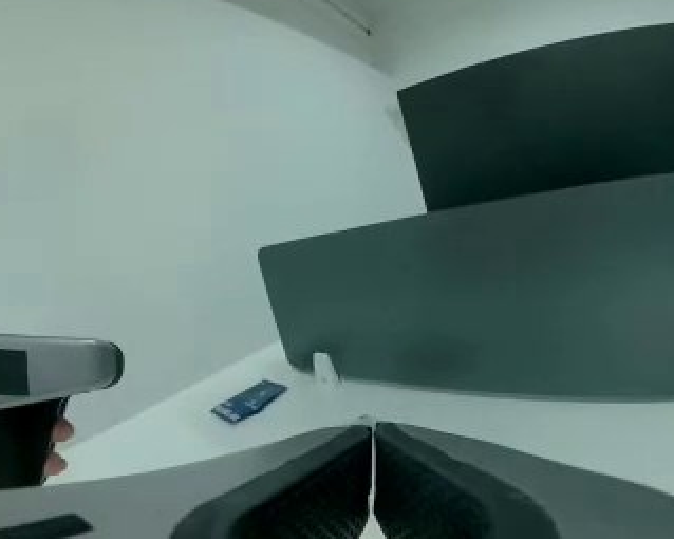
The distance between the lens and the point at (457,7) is two thousand four hundred fifty millimetres.
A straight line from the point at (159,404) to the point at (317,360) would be three hundred fifty-six millimetres long.
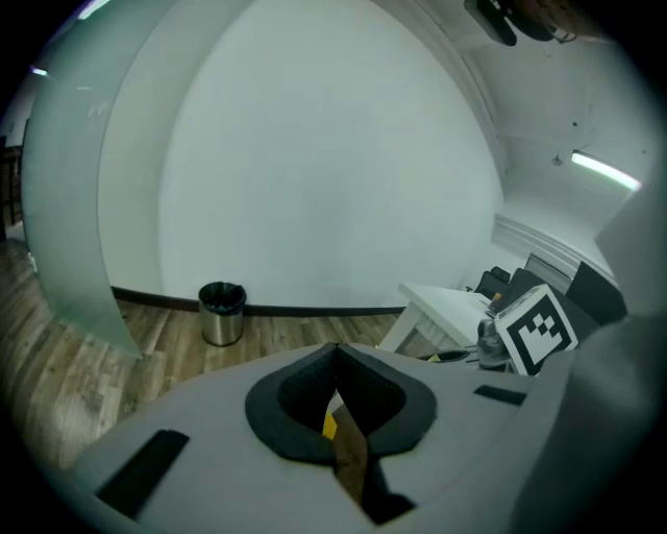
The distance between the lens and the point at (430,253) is one thousand five hundred sixty-two millimetres.
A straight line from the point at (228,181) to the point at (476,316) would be one thousand one hundred forty millimetres long.
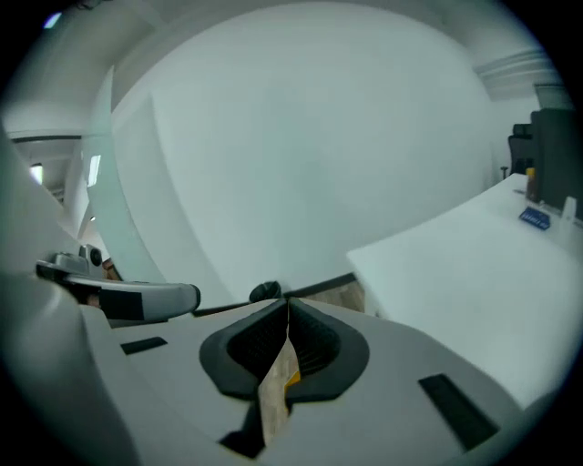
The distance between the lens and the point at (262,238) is nine hundred fifty-six millimetres.
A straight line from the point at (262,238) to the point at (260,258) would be one hundred sixty-three millimetres long.
